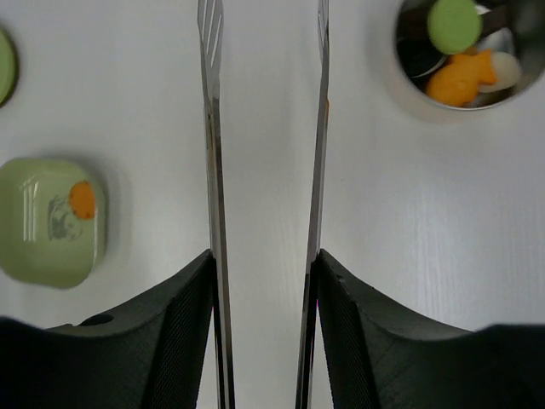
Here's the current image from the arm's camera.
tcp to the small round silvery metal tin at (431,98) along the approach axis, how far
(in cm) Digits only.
16
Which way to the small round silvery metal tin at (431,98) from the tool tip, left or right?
right
